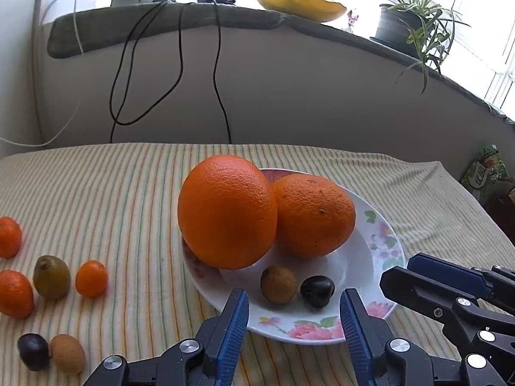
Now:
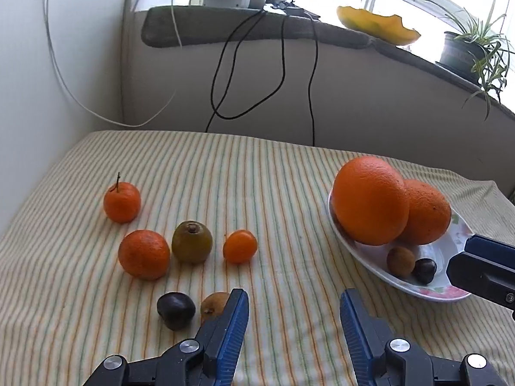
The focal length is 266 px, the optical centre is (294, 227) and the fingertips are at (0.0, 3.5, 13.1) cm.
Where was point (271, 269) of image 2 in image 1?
[123, 302]
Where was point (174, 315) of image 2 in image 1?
[30, 357]
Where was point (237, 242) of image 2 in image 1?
[85, 275]
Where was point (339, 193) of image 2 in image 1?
[182, 207]
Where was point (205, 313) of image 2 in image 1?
[50, 356]
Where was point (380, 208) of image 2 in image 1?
[222, 224]
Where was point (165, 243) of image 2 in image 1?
[25, 282]
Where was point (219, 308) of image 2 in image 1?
[56, 352]
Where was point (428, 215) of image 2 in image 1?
[312, 222]
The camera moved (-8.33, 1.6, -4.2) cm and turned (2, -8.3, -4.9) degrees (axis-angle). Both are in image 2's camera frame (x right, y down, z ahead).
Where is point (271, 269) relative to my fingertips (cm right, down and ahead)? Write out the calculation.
Match in image 1: (123, 302)
Lens distortion: too large to triangulate
Estimated depth ≈ 21.1 cm
Right of the camera = (x − centre x) × depth / focal length = (271 − 294) × 21.1 / 266 = -1.8 cm
Down from the camera = (y − centre y) × depth / focal length = (269 − 227) × 21.1 / 266 = 3.3 cm
Offset = (right, down, depth) − fingertips = (-1.8, 3.3, 21.1) − (0.0, 3.5, 13.1) = (-1.8, -0.2, 8.0) cm
If I closed now, would that point be between the fingertips? no
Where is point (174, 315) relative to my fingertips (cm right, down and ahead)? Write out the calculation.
Match in image 1: (30, 357)
Lens distortion: too large to triangulate
Estimated depth ≈ 14.5 cm
Right of the camera ≈ -7.4 cm
Down from the camera ≈ 5.4 cm
Offset = (right, down, depth) − fingertips = (-7.4, 5.4, 14.5) − (0.0, 3.5, 13.1) = (-7.4, 1.9, 1.4) cm
If I closed now, would that point be between the fingertips? no
